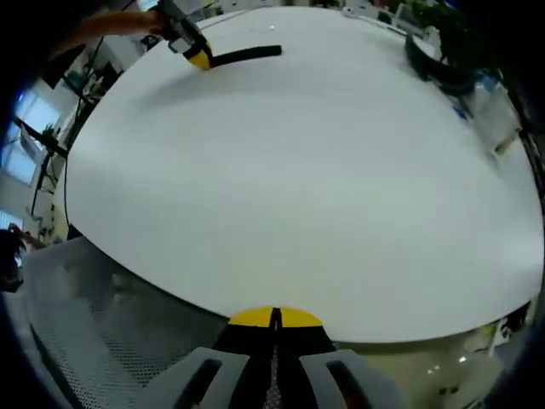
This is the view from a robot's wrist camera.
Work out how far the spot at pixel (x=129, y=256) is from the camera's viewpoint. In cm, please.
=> Roughly 16.0 cm.
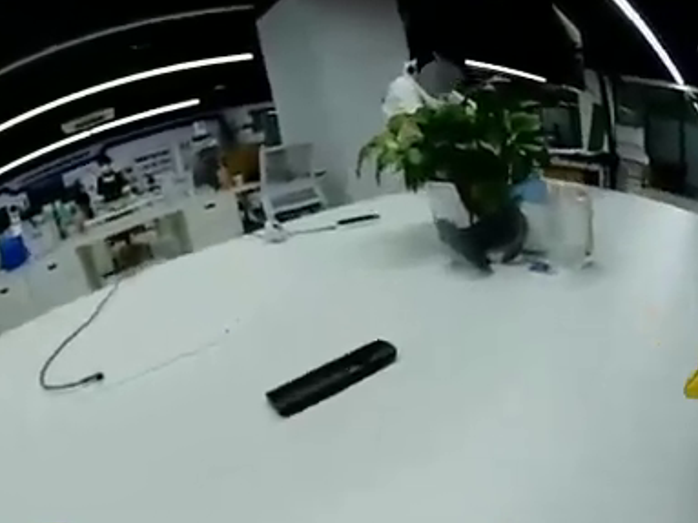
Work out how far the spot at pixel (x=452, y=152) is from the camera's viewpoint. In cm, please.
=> Roughly 67.2 cm.
